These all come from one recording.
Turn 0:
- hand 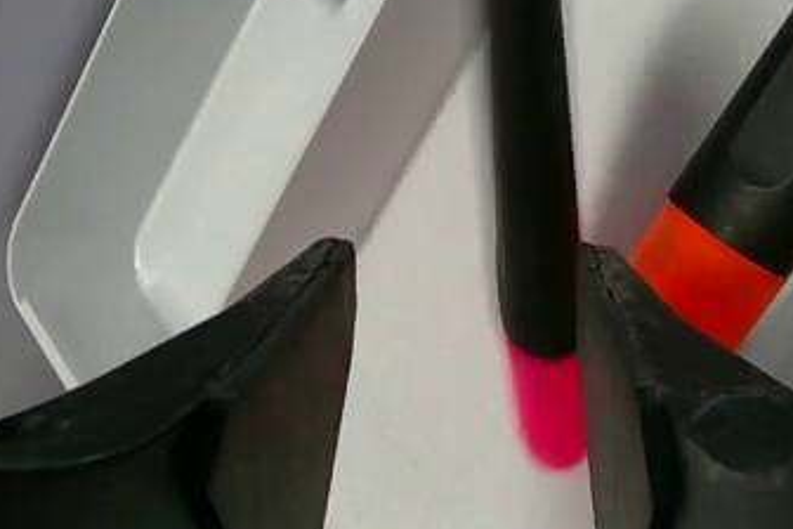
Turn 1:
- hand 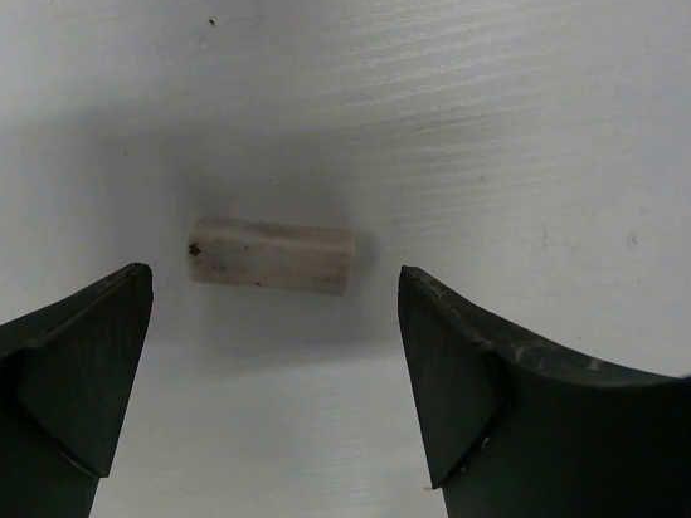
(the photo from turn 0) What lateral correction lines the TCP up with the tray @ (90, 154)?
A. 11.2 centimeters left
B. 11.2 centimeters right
A. 11.2 centimeters left

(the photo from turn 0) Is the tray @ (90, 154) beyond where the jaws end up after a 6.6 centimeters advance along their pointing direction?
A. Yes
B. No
A. Yes

